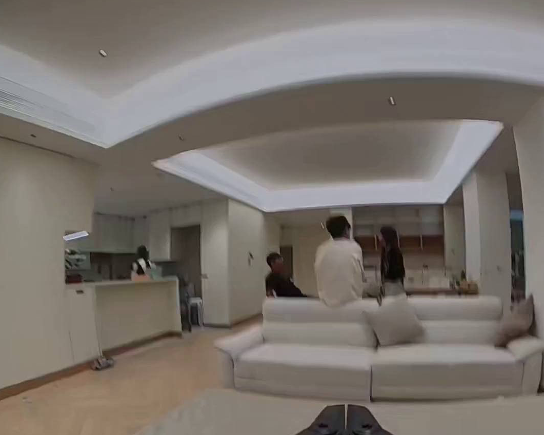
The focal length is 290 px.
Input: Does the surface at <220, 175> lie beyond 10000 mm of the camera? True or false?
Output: False
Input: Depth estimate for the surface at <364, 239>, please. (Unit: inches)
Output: 229.3 in
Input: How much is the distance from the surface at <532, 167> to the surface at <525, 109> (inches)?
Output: 20.4 in
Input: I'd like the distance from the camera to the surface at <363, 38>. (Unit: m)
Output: 1.865 m
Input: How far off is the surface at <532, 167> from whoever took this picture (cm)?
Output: 163.9 cm
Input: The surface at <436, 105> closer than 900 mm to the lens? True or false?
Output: False
